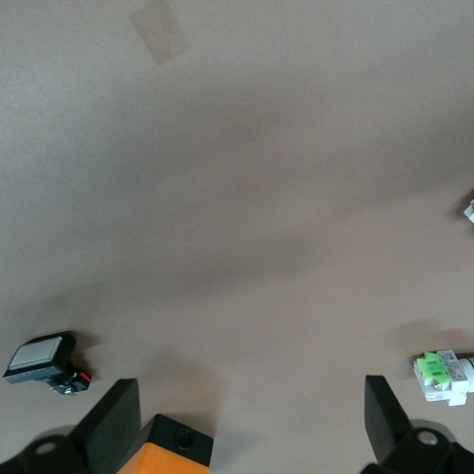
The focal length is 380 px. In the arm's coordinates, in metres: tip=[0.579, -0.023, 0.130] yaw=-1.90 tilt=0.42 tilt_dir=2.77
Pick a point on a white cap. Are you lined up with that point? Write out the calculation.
White cap: pixel (44, 359)
Where the gripper would land: (267, 233)
Offset right in the image ≈ -0.185 m
Offset up in the image ≈ -0.101 m
Image right, in the arm's axes = (cos(yaw), sin(yaw)) = (cos(-1.90), sin(-1.90)) = (-0.323, -0.946)
Image up, in the arm's axes = (-sin(yaw), cos(yaw)) = (0.946, -0.323)
Move = offset right × image right + offset up × image up = -0.185 × (-0.323, -0.946) + (-0.101) × (0.946, -0.323) = (-0.036, 0.208) m
New position = tip + move = (0.579, -0.023) + (-0.036, 0.208) = (0.543, 0.185) m
Distance to move = √((-0.036)² + 0.208²) = 0.211 m
Lined up (within 0.02 m)? 0.211 ≥ 0.02, so no
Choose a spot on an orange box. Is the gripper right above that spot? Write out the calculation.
Orange box: pixel (157, 460)
Where the gripper would land: (267, 233)
Offset right in the image ≈ -0.107 m
Offset up in the image ≈ -0.214 m
Image right, in the arm's axes = (cos(yaw), sin(yaw)) = (cos(-1.90), sin(-1.90)) = (-0.323, -0.946)
Image up, in the arm's axes = (-sin(yaw), cos(yaw)) = (0.946, -0.323)
Move = offset right × image right + offset up × image up = -0.107 × (-0.323, -0.946) + (-0.214) × (0.946, -0.323) = (-0.168, 0.170) m
New position = tip + move = (0.579, -0.023) + (-0.168, 0.170) = (0.411, 0.147) m
Distance to move = √((-0.168)² + 0.170²) = 0.239 m
Lined up (within 0.02 m)? 0.239 ≥ 0.02, so no
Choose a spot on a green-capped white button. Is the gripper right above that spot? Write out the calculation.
Green-capped white button: pixel (452, 374)
Where the gripper would land: (267, 233)
Offset right in the image ≈ 0.154 m
Offset up in the image ≈ -0.122 m
Image right, in the arm's axes = (cos(yaw), sin(yaw)) = (cos(-1.90), sin(-1.90)) = (-0.323, -0.946)
Image up, in the arm's axes = (-sin(yaw), cos(yaw)) = (0.946, -0.323)
Move = offset right × image right + offset up × image up = 0.154 × (-0.323, -0.946) + (-0.122) × (0.946, -0.323) = (-0.165, -0.106) m
New position = tip + move = (0.579, -0.023) + (-0.165, -0.106) = (0.414, -0.129) m
Distance to move = √((-0.165)² + (-0.106)²) = 0.196 m
Lined up (within 0.02 m)? 0.196 ≥ 0.02, so no
